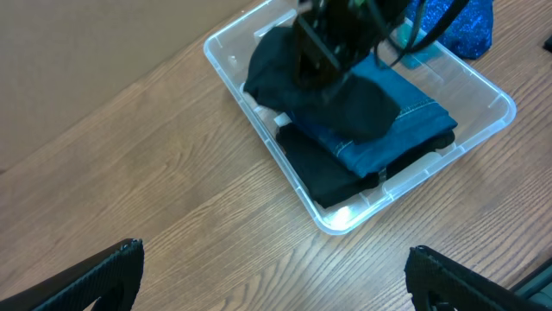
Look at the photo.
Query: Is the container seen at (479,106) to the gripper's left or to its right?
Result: Right.
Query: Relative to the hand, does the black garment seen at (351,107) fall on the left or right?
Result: Right.
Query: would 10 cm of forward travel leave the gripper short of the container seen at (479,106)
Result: Yep.
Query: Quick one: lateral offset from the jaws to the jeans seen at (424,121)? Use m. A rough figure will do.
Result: Right: 0.20 m.
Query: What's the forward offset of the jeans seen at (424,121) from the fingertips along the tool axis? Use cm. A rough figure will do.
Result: 30 cm.
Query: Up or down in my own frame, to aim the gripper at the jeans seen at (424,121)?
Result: Down.
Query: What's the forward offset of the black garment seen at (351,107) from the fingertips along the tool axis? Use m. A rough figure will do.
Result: 0.26 m.
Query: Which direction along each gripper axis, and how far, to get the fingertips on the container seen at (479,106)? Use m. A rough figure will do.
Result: Right: 0.27 m, down: 0.03 m and forward: 0.29 m.
